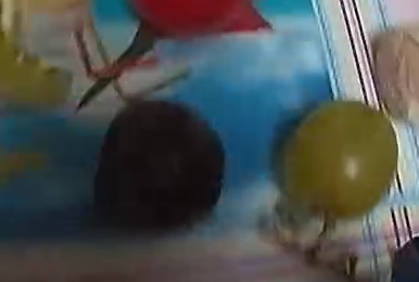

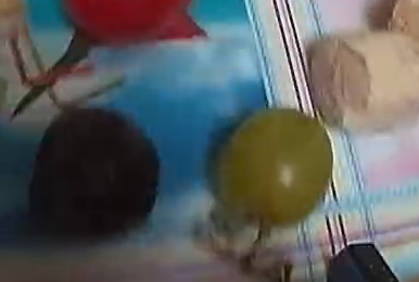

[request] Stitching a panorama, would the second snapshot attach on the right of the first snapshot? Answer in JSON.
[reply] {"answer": "yes"}
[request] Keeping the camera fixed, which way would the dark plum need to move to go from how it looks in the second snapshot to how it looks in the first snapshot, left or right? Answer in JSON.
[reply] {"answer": "right"}
